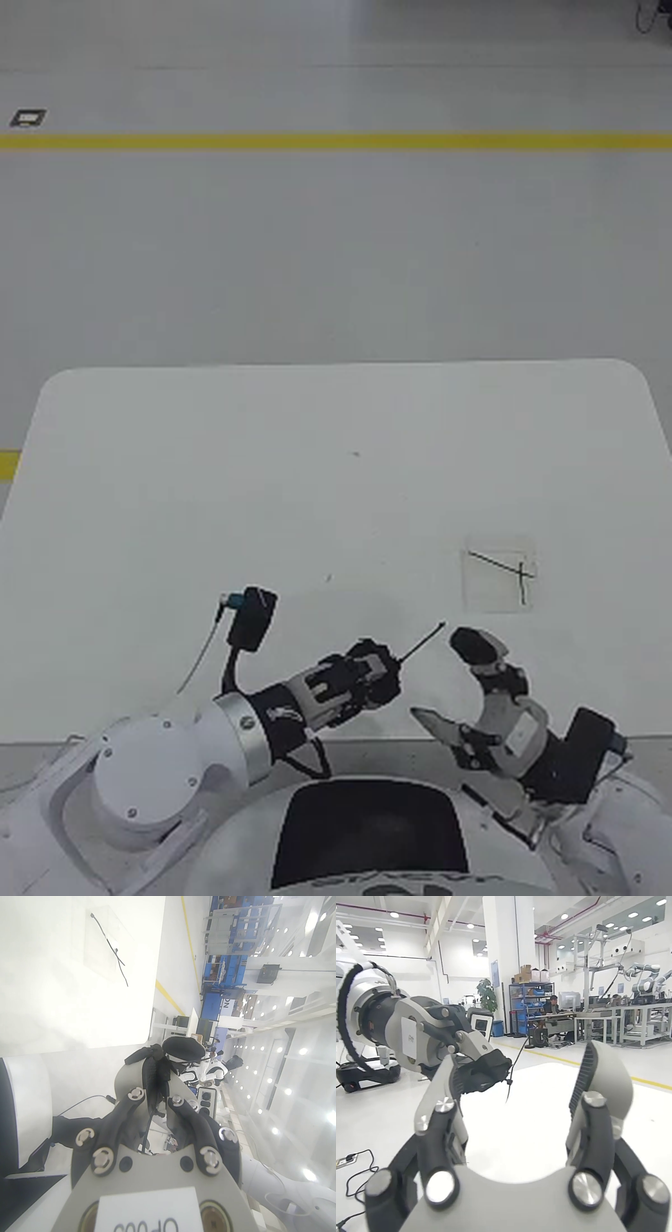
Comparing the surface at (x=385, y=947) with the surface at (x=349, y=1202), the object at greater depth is the surface at (x=385, y=947).
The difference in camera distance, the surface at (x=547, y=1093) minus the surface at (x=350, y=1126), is -4 ft.
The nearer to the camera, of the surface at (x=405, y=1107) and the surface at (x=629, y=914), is the surface at (x=405, y=1107).
